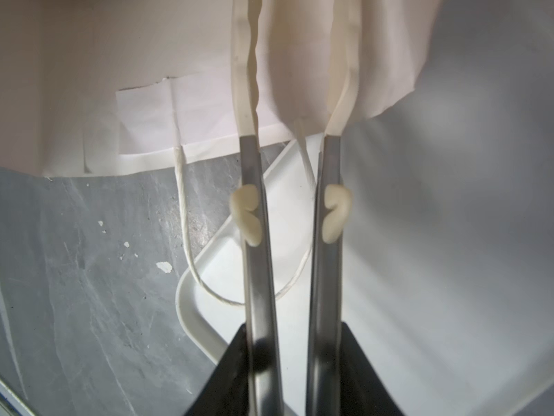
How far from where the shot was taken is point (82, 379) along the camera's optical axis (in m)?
0.226

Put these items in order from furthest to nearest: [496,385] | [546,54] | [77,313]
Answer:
[77,313] > [496,385] > [546,54]

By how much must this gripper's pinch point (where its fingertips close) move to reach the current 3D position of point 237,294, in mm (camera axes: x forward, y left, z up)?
(90, 36, -15)

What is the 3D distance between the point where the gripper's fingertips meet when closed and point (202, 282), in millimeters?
112

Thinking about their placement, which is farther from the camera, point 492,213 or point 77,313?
point 77,313

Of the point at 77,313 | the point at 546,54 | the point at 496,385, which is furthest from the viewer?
the point at 77,313

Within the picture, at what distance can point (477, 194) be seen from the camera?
0.145m

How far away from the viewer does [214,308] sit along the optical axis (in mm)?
191

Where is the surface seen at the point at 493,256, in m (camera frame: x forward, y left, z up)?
(0.147, -0.146, -0.030)

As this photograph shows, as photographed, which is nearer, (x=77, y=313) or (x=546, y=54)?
(x=546, y=54)

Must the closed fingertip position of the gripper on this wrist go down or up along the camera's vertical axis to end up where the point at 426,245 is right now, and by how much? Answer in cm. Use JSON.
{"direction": "up", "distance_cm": 2.4}

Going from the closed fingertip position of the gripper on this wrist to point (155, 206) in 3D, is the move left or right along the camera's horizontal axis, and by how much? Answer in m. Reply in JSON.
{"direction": "left", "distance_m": 0.101}

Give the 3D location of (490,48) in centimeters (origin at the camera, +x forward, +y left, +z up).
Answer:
(13.4, -13.3, 9.4)

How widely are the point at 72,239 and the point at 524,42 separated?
35.6 cm

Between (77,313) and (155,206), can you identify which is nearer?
(155,206)

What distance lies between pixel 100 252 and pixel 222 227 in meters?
0.116

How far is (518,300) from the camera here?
14.8 cm

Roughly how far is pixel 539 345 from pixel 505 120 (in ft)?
0.474

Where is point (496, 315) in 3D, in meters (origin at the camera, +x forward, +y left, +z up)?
(0.151, -0.150, -0.069)

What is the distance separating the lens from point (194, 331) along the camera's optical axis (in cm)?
18.6

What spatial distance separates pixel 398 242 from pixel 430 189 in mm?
40

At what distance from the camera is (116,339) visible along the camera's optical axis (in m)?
0.215

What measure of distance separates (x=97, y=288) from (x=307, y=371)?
0.693 ft

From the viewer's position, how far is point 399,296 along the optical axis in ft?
0.532

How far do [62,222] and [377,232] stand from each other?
25.6cm

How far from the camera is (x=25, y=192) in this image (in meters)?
0.213

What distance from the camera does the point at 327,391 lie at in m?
0.066
